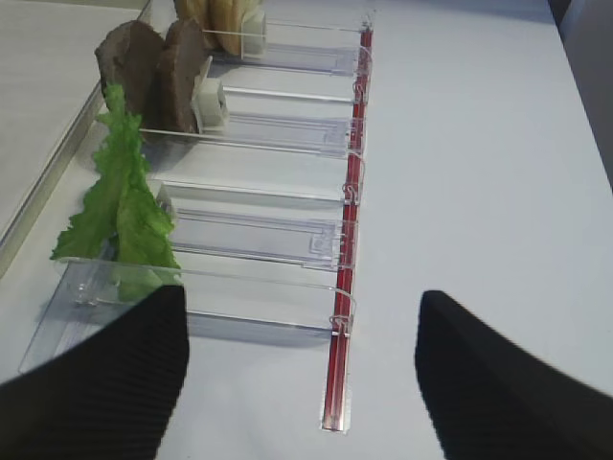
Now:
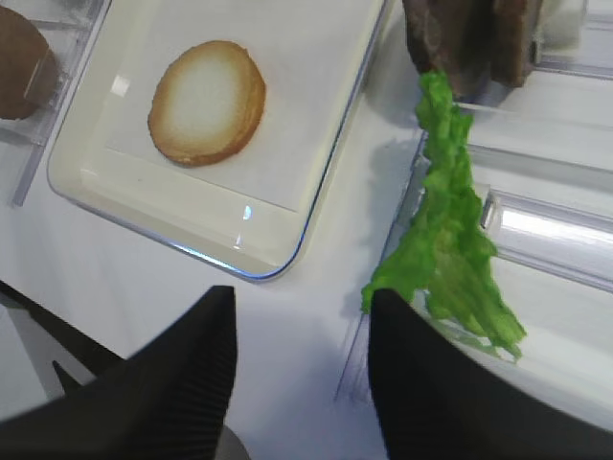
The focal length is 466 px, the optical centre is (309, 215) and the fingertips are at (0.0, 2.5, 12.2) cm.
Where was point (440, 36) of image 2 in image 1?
[124, 86]
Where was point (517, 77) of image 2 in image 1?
[178, 120]
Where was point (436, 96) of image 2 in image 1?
[116, 103]
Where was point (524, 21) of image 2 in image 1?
[175, 77]
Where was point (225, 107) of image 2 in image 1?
out of view
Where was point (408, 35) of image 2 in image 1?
[102, 83]
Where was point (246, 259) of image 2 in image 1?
out of view
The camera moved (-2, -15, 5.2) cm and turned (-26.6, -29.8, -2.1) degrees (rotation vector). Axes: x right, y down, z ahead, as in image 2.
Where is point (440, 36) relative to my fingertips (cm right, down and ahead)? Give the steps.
In image 1: (124, 86)
Lens distortion: small
With the camera's turn undone = (124, 86) rotated by (26.6, 29.8, 2.1) degrees = (376, -191)
Disparity in y = -191 - 36 = -227 px
Pixels from centre = -191 - 215 = -406 px
Depth = (focal length * move down - pixels from centre * move ahead) / disparity = (466 * (-15) - (-406) * 5.2) / (-227) = (-6990 - (-2111.2)) / (-227) = -4878.8 / (-227) = 21.5 cm
Right of the camera = (x - centre x) * depth / focal length = (440 - 309) * 21.5 / 466 = 6.0 cm
Down from the camera = (y - centre y) * depth / focal length = (36 - 215) * 21.5 / 466 = -8.3 cm
Offset = (right, down, depth) - fingertips = (6.0, -8.3, 21.5) - (0.0, 2.5, 12.2) = (6.0, -10.8, 9.3) cm
Between the fingers? no
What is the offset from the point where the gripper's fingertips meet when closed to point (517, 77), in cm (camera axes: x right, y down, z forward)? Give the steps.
In image 1: (178, 120)
Lens distortion: small
With the camera's turn undone = (178, 120) rotated by (26.6, 29.8, 2.1) degrees = (439, -155)
Disparity in y = -155 - 77 = -232 px
Pixels from centre = -155 - 215 = -370 px
Depth = (focal length * move down - pixels from centre * move ahead) / disparity = (466 * (-15) - (-370) * 5.2) / (-232) = (-6990 - (-1924)) / (-232) = -5066 / (-232) = 21.8 cm
Right of the camera = (x - centre x) * depth / focal length = (517 - 309) * 21.8 / 466 = 9.7 cm
Down from the camera = (y - centre y) * depth / focal length = (77 - 215) * 21.8 / 466 = -6.5 cm
Offset = (right, down, depth) - fingertips = (9.7, -6.5, 21.8) - (0.0, 2.5, 12.2) = (9.7, -9.0, 9.6) cm
Between the fingers? no
